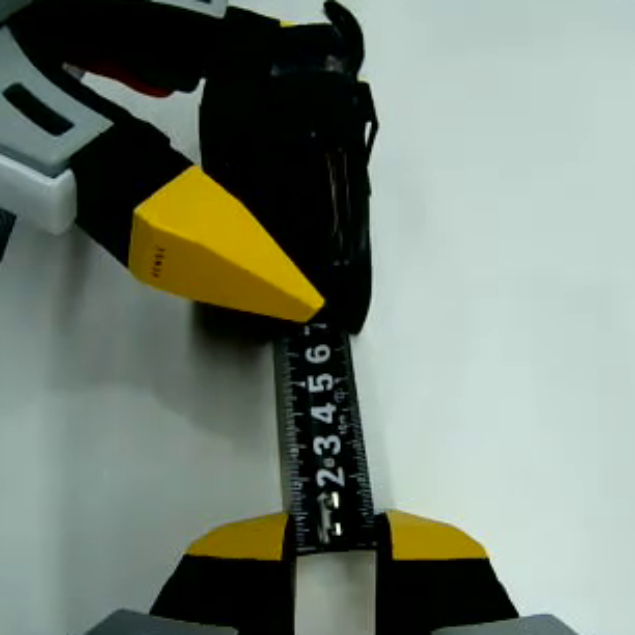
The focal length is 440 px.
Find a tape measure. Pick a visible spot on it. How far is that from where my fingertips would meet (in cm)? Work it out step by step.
Where the fingertips would meet: at (349, 495), depth ≈ 12.5 cm
Tape measure: at (324, 463), depth ≈ 11.1 cm
Ahead = object depth − fingertip depth = 11.1 − 12.5 = -1.4 cm
Right of the fingertips ≈ -0.7 cm
Down from the fingertips ≈ -1.7 cm
Total distance = √(ahead² + right² + down²) = √((-1.4)² + (-0.7)² + (-1.7)²) = 2.3 cm
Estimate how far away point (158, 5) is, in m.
0.140
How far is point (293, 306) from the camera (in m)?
0.110
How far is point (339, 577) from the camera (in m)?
0.113
